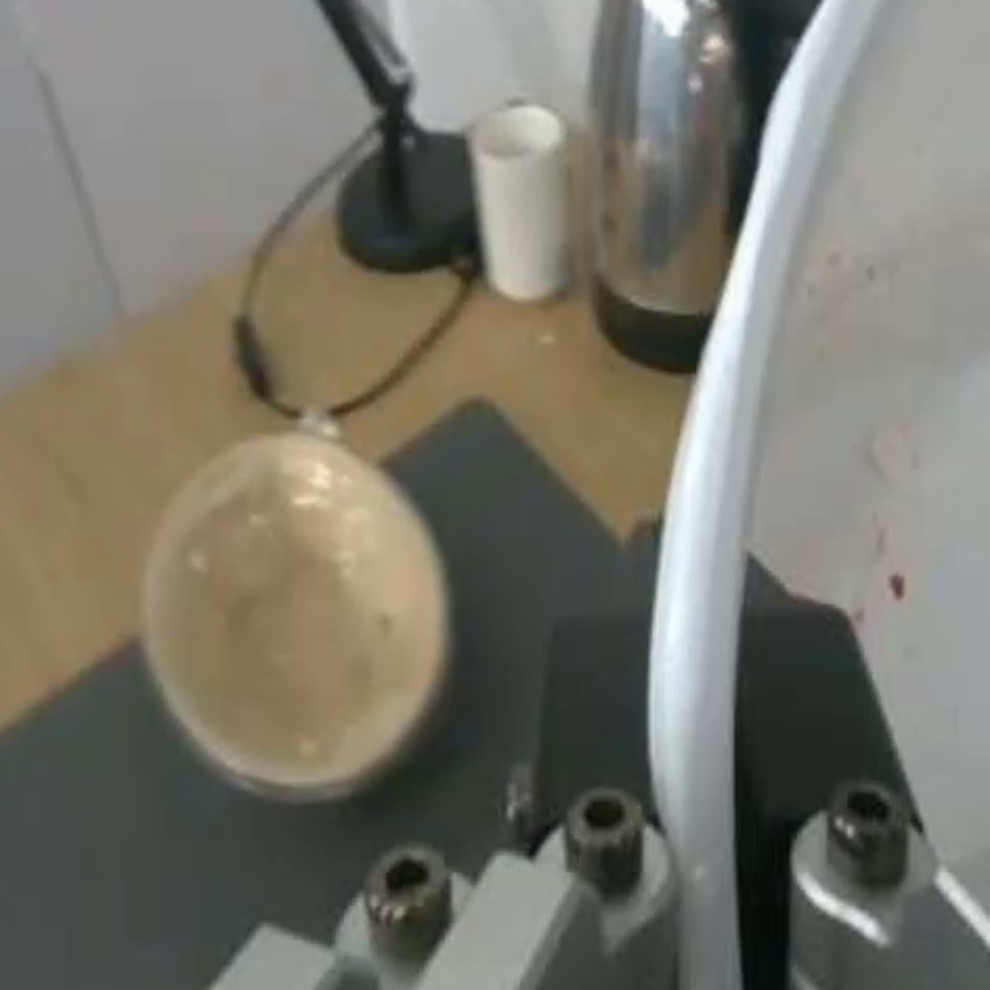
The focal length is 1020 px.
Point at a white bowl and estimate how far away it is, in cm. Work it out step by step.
Pixel: (292, 584)
Opposite edges: (295, 435), (295, 798)
Size in the image = 798 - 435 = 363 px
Actual size ≈ 20.3 cm
Distance = focal length · actual size / size in the image = 1020 · 20.3 / 363 = 57.0 cm
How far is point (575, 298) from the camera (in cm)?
81.4
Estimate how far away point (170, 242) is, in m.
1.290
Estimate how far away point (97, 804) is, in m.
0.556
